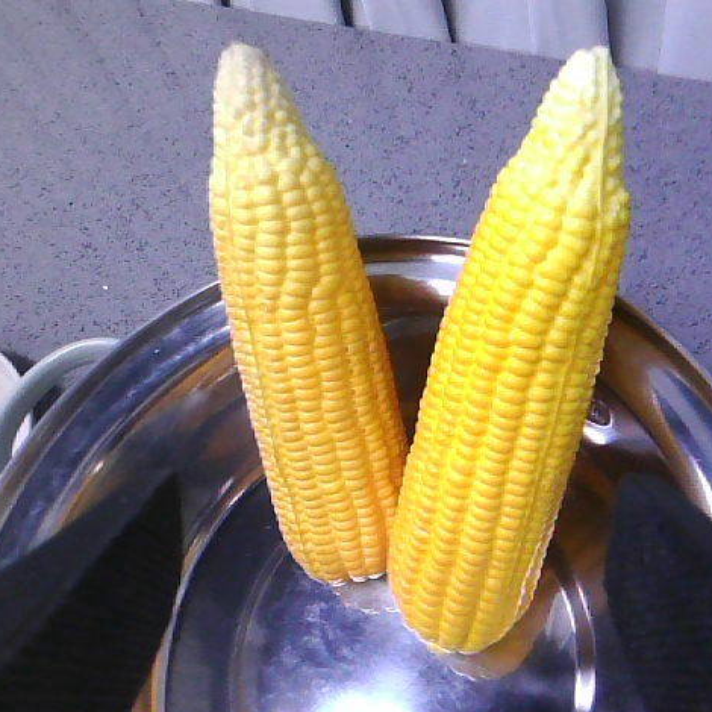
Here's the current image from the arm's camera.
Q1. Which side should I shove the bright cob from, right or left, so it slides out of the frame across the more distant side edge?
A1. Right.

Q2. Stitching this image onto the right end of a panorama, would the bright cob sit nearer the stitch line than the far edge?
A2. No.

